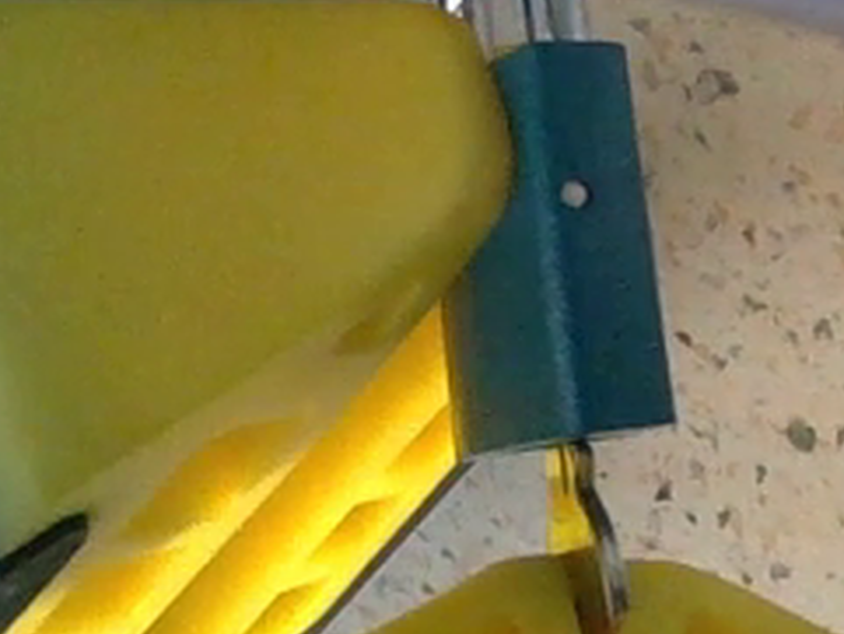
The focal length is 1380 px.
The true length of the small dark blue-grey padlock at (x=572, y=239), not its pixel size, is twenty-six millimetres.
The small dark blue-grey padlock at (x=572, y=239) is roughly eleven millimetres across.
The small dark blue-grey padlock at (x=572, y=239) and the thin silvery key at (x=590, y=562) are twenty-one millimetres apart.
